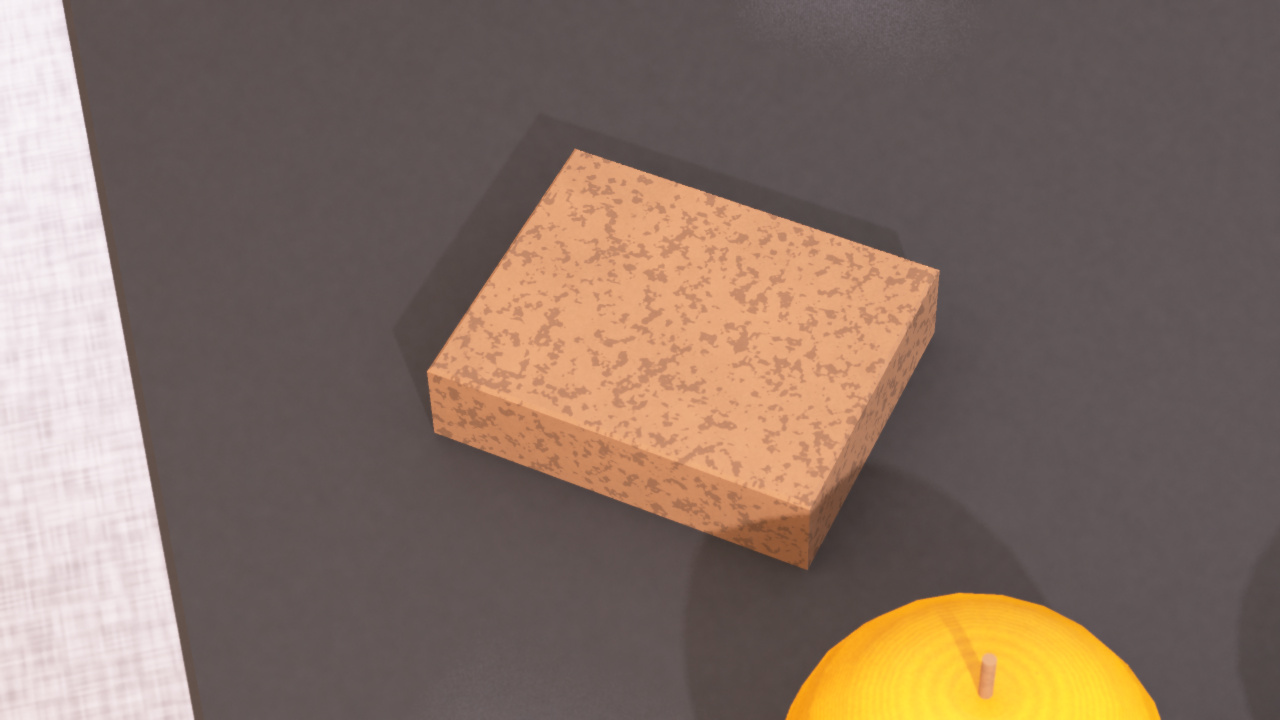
[request] How far does the surface at (854, 480) lie from the point of view of this shot?
1) 61.9 cm
2) 35.0 cm
[reply] 1
[request] Give me the depth of the box at (686, 355).
1) 158.9 cm
2) 61.5 cm
3) 98.9 cm
4) 38.3 cm
[reply] 2
[request] Estimate the camera's range to the surface at (573, 159).
1) 14.9 cm
2) 7.1 cm
3) 65.0 cm
4) 31.1 cm
[reply] 3
[request] whats closer to the camera the surface at (904, 671) or the surface at (765, 46)
1) the surface at (904, 671)
2) the surface at (765, 46)
[reply] 1
